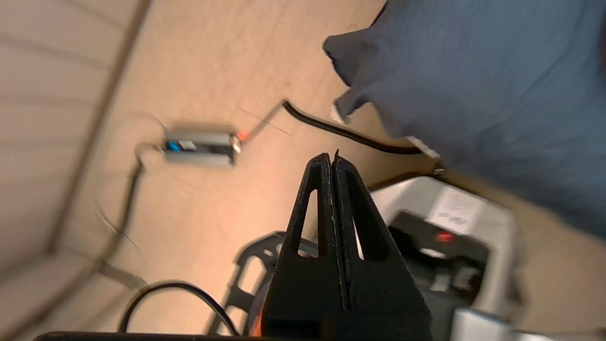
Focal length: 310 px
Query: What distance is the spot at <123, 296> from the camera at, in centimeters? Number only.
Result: 108
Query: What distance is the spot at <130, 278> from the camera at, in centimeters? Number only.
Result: 108
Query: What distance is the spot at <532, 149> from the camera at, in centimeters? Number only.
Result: 42
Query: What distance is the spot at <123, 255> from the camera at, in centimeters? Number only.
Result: 108
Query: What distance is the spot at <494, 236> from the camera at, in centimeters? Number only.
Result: 74
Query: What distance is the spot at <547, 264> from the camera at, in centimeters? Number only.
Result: 94
